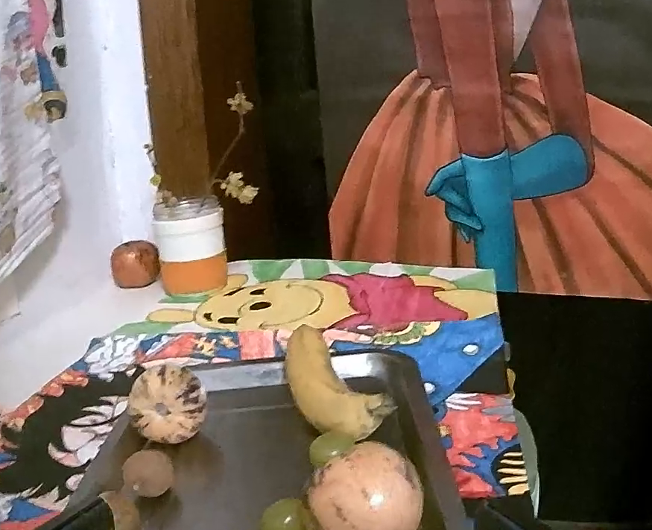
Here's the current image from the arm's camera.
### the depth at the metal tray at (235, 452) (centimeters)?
approx. 32.2 centimeters

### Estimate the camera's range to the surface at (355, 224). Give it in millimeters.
approx. 902 millimeters

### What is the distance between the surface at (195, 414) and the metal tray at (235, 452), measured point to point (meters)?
approx. 0.034 meters

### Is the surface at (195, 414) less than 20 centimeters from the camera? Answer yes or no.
no

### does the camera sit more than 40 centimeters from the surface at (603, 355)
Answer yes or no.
yes

